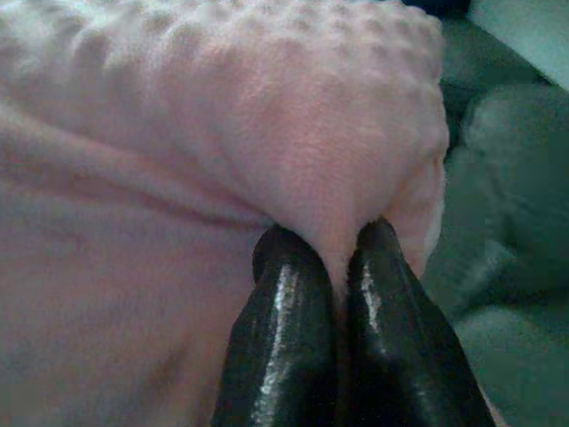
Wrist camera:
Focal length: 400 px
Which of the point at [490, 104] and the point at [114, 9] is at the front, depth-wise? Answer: The point at [114, 9]
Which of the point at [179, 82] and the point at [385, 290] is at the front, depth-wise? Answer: The point at [385, 290]
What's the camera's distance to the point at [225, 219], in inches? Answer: 3.9 inches
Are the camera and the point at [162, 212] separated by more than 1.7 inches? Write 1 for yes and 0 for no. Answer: 1
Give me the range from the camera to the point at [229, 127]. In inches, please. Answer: 3.4 inches
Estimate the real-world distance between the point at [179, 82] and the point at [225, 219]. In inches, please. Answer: 1.3 inches
